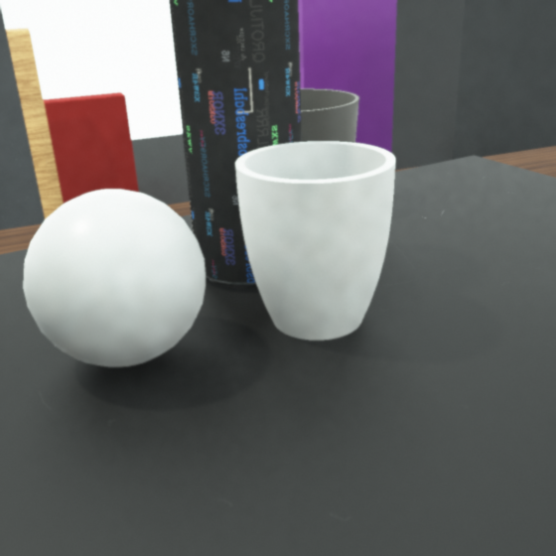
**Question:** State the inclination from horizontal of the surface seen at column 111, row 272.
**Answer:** 63 degrees.

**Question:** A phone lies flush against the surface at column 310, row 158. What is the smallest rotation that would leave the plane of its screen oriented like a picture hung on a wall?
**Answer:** 0 degrees.

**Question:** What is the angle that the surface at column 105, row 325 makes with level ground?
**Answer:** 89 degrees.

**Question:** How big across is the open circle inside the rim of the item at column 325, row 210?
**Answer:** 53 mm.

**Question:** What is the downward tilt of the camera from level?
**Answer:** 25 degrees.

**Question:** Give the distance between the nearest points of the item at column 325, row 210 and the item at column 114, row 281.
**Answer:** 18 mm.

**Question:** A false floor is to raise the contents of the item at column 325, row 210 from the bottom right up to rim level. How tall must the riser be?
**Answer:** 63 mm.

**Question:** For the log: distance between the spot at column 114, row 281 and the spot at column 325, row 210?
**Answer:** 73 mm.

